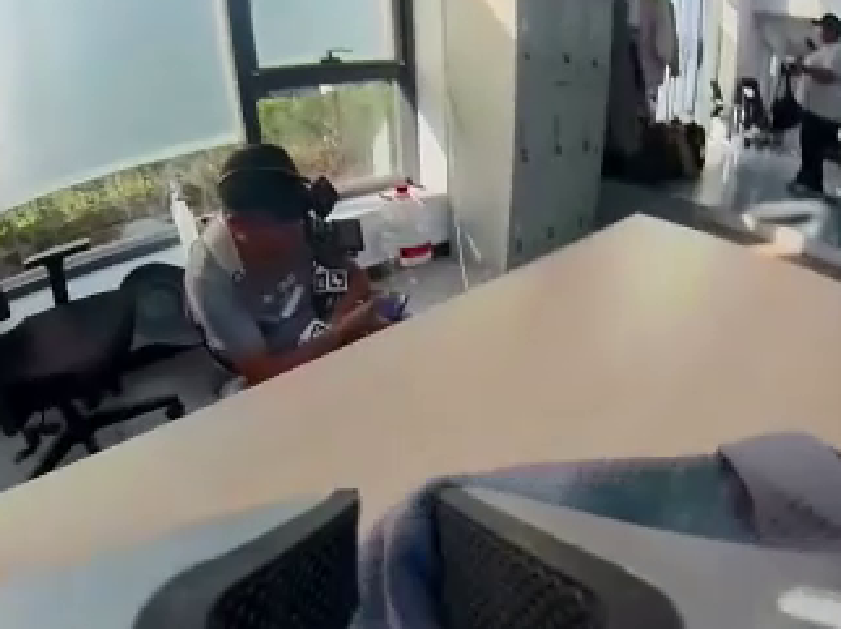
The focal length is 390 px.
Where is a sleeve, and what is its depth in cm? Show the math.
Position in the image: (218, 309)
Edge pixels: (199, 268), (244, 359)
Apparent span = √((244 - 199)² + (359 - 268)²) = 102 px
Real span ≈ 25.0 cm
Distance = focal length × real span / apparent span = 390 × 25.0 / 102 = 95.6 cm
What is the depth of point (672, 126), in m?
2.48
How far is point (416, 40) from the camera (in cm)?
183.3
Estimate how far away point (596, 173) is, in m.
2.03
